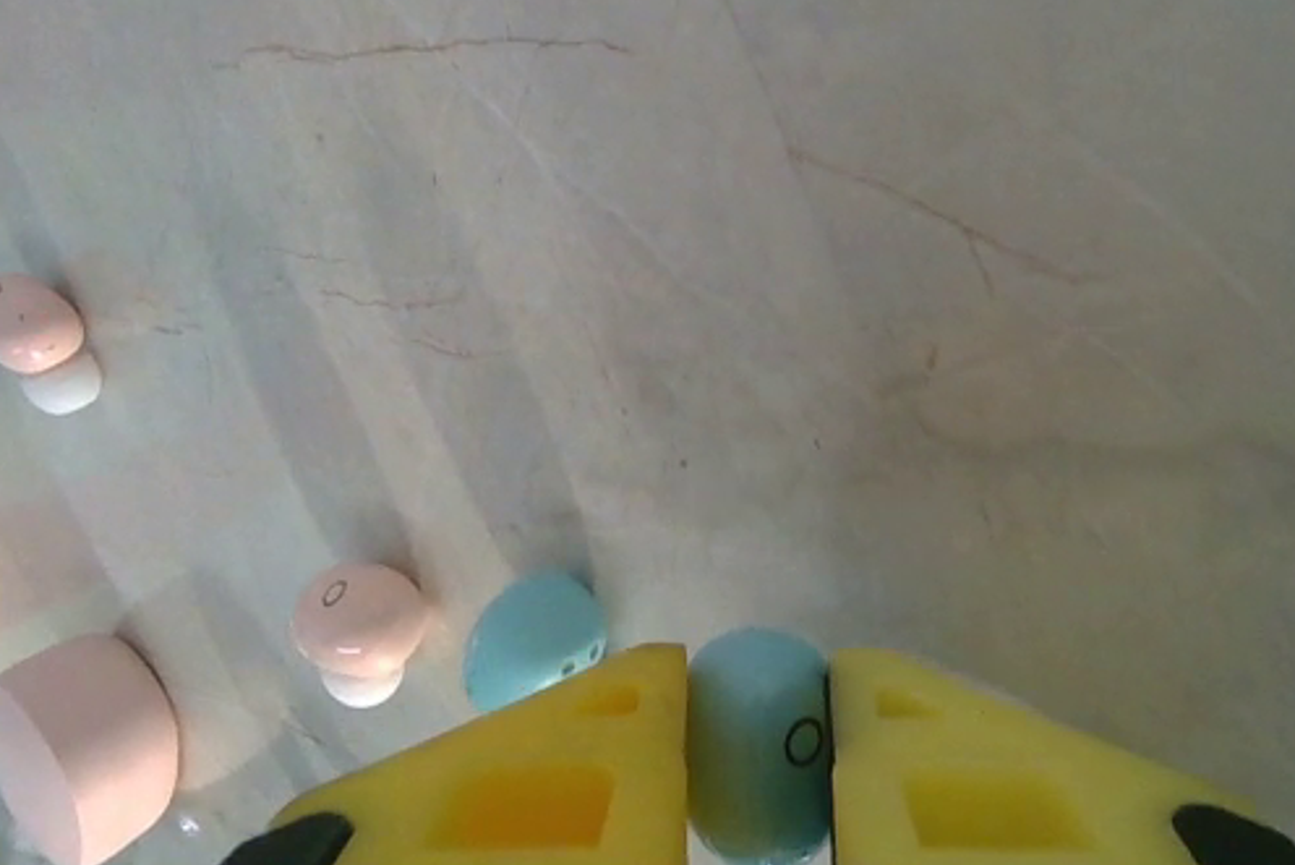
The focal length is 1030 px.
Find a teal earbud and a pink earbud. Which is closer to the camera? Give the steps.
Teal earbud: at (755, 764), depth ≈ 8.3 cm
Pink earbud: at (351, 625), depth ≈ 14.3 cm
Comparison: 8.3 < 14.3
Closer: teal earbud
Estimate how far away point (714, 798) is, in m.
0.084
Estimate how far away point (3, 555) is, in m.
0.267
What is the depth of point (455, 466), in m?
0.135
